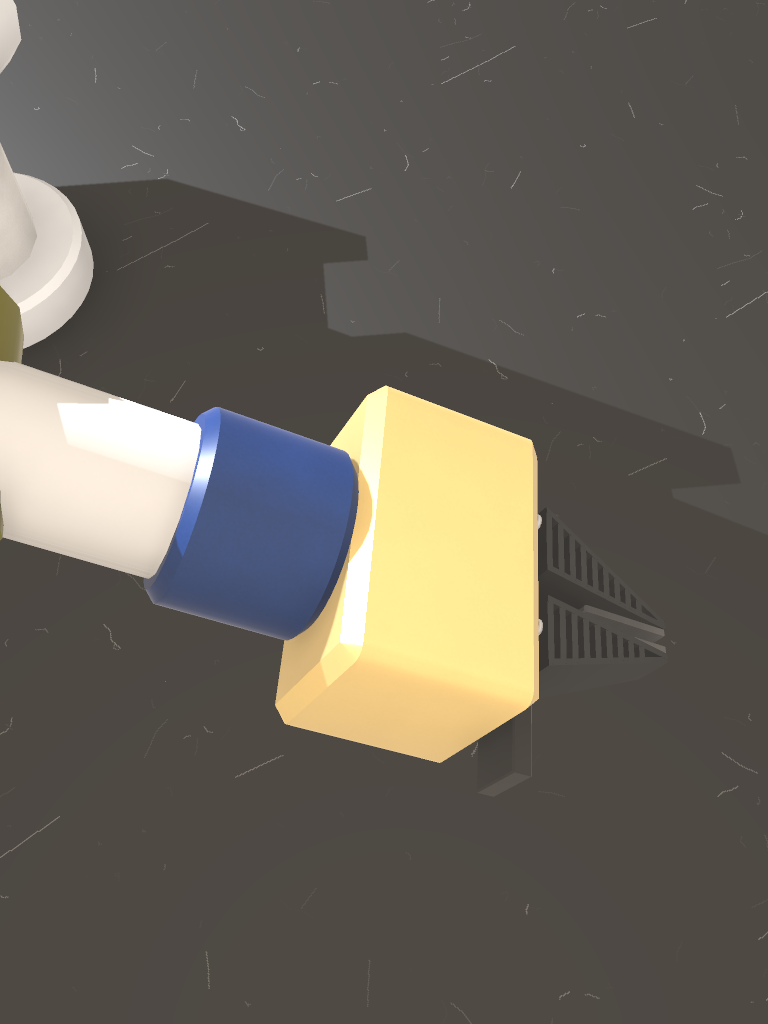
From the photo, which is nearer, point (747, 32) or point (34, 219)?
point (34, 219)

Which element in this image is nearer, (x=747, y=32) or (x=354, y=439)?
(x=354, y=439)

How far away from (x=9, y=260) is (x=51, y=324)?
0.04 meters

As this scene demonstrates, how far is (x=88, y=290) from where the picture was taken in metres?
0.63

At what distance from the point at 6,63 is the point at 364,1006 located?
1.605 ft

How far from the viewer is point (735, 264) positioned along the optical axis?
64.1 centimetres

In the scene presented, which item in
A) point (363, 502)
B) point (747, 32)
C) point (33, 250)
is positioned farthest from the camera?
point (747, 32)

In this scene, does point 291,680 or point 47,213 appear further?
point 47,213

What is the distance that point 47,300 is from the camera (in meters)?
0.60

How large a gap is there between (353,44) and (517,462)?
1.800 feet

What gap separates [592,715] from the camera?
50.8cm

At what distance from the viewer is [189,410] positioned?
59.4 centimetres

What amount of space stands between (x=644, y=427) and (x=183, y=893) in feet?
1.13

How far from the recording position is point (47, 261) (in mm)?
602

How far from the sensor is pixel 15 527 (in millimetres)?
249

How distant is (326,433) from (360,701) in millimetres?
335

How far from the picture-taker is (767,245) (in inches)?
25.49

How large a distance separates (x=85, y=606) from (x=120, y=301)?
0.20 m

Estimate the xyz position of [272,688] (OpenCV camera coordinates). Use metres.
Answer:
(-0.055, 0.088, 0.516)

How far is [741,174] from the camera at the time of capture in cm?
67.6

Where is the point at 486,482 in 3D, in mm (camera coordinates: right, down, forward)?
(28, -8, 288)

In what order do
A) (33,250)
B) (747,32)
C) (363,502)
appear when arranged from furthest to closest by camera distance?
(747,32), (33,250), (363,502)

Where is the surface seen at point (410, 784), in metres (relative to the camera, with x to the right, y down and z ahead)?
(0.013, 0.129, 0.493)
